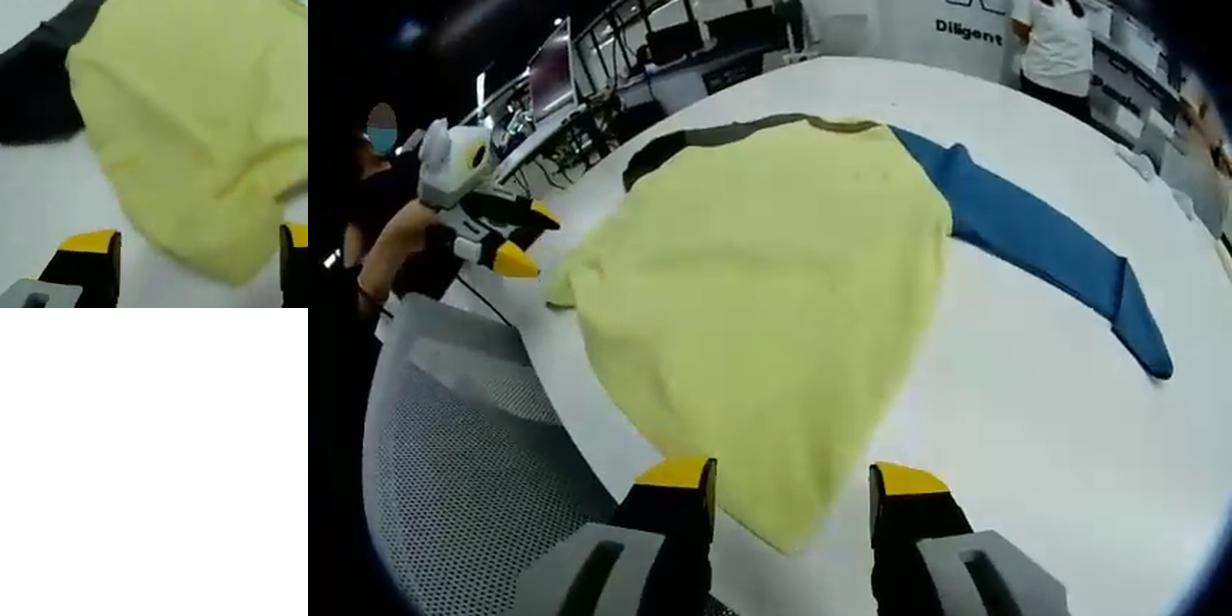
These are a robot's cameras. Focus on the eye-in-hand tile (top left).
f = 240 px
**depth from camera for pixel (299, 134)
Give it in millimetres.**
around 186 mm

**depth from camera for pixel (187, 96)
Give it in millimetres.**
around 213 mm

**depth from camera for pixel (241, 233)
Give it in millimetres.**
around 158 mm

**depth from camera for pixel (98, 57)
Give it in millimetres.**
around 229 mm

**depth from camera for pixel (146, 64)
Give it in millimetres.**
around 232 mm

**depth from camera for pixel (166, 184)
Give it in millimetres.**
around 181 mm

